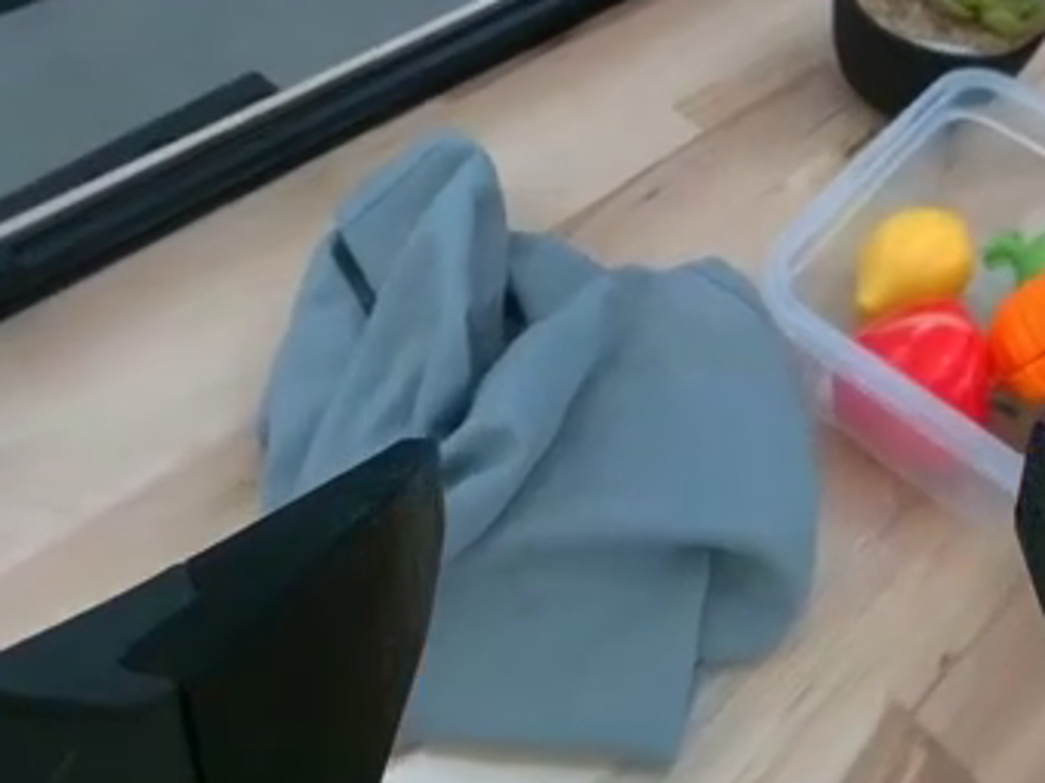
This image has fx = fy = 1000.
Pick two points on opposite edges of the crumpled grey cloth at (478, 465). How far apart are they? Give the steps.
Physical span ≈ 19.6 cm
Edges: (272, 365), (793, 619)
Span in the image = √((793 − 272)² + (619 − 365)²) = 580 px
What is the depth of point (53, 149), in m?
1.493
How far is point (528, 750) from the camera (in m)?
0.305
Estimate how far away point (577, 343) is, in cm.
32.7
